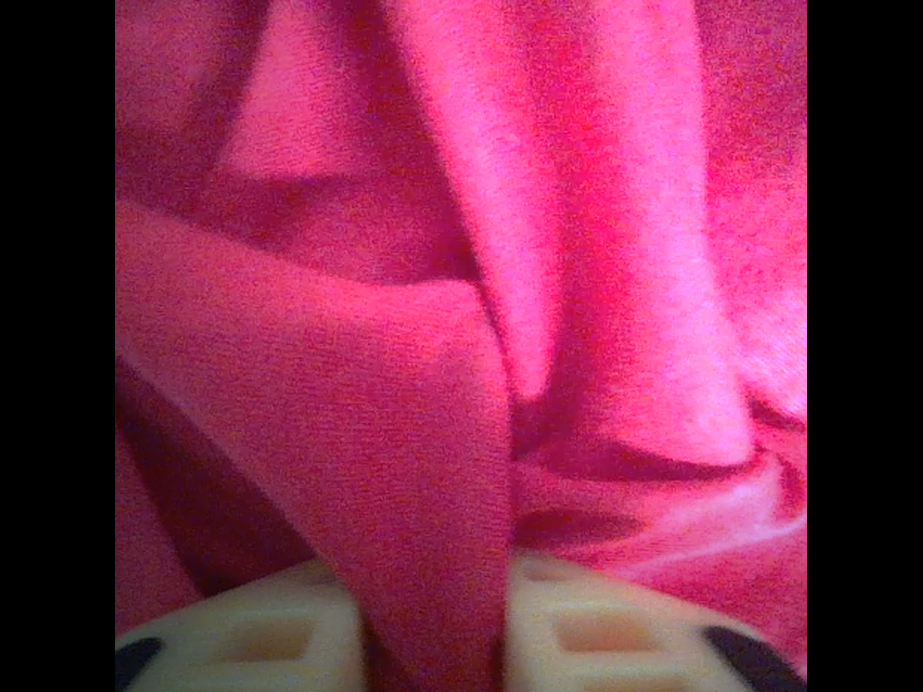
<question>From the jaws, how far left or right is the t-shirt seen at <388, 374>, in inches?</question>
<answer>Left by 0.2 inches.</answer>
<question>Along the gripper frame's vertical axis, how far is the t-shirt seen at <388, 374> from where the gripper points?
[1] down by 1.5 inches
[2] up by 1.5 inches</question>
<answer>[2] up by 1.5 inches</answer>
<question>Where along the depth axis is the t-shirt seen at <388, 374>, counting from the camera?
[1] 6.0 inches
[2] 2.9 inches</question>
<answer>[2] 2.9 inches</answer>
